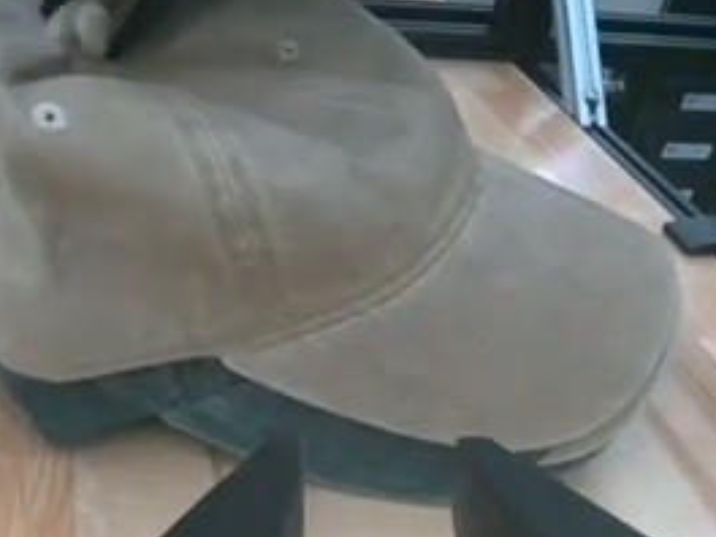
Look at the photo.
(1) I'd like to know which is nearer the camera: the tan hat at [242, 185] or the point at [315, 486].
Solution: The tan hat at [242, 185].
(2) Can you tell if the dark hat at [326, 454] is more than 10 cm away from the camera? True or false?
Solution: True.
